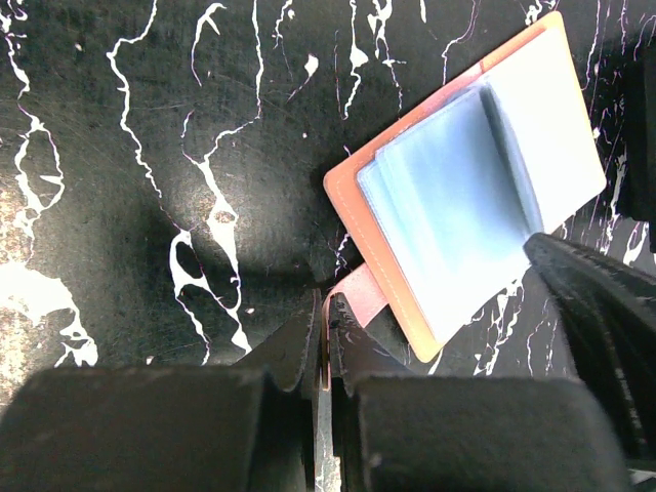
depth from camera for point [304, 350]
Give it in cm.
About 8.9 cm.
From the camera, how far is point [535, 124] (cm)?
About 19.4 cm.
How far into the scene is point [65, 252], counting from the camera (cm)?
About 12.3 cm.
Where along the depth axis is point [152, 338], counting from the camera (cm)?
About 14.0 cm.
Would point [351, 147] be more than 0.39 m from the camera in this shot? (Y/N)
N.
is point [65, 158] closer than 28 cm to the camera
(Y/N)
Y.
